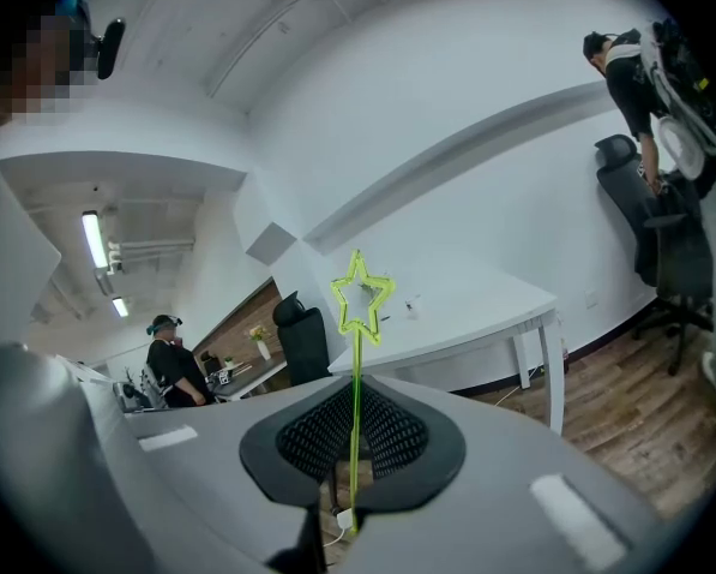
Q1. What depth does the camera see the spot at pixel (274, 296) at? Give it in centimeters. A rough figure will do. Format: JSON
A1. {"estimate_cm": 174}

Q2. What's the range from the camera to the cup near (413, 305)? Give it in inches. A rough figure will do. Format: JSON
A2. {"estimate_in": 30}

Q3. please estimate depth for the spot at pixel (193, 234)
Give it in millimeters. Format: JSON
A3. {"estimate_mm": 2302}

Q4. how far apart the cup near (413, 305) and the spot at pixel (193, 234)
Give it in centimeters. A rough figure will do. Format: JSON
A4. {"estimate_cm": 344}

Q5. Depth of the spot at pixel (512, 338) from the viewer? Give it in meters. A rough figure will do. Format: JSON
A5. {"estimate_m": 0.85}

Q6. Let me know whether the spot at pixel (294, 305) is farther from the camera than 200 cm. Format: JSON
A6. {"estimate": false}

